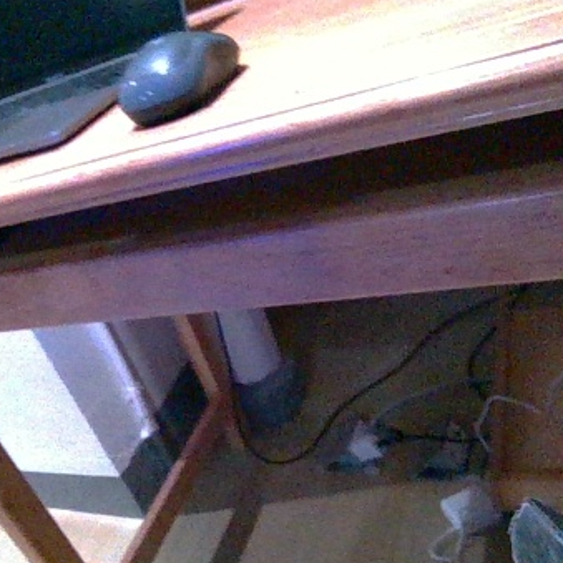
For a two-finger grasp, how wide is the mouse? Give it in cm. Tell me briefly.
Best guess: 4.4 cm.

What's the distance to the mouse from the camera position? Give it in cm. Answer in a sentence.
It's 35.7 cm away.

